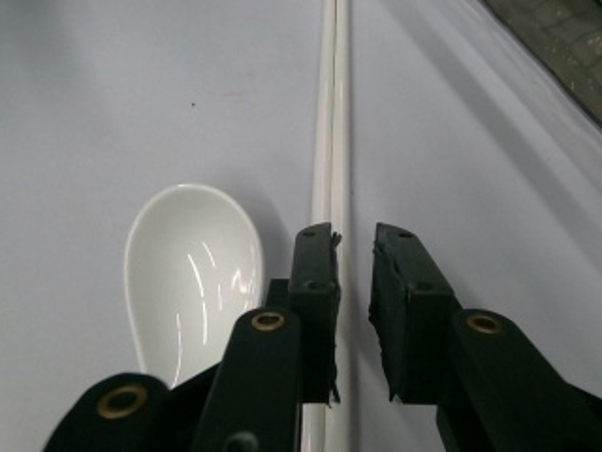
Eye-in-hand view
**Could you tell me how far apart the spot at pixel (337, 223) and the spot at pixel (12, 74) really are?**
15 cm

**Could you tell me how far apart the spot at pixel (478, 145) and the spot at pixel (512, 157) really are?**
1 cm

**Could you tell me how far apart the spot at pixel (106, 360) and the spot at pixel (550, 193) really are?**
15 cm

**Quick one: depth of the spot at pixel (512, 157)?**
The depth is 14 cm.

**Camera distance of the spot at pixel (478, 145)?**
Approximately 14 cm.

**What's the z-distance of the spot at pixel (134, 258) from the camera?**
13 cm, roughly.

